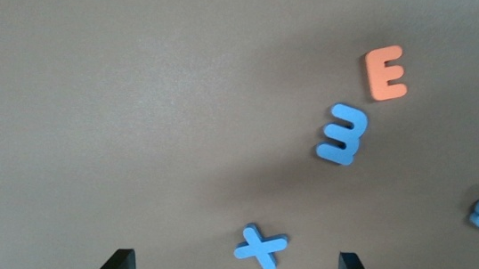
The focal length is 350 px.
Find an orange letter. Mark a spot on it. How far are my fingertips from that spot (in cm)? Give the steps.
Where the fingertips would meet: at (237, 268), depth ≈ 16.4 cm
Orange letter: at (379, 74), depth ≈ 21.4 cm
Ahead = object depth - fingertip depth = 21.4 - 16.4 = 5.0 cm
Right of the fingertips ≈ 8.5 cm
Down from the fingertips ≈ -10.2 cm
Total distance = sqrt(ahead^2 + right^2 + down^2) = sqrt(5.0^2 + 8.5^2 + (-10.2)^2) = 14.2 cm
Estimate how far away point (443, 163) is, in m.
0.23
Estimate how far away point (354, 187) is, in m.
0.24
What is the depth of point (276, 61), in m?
0.23
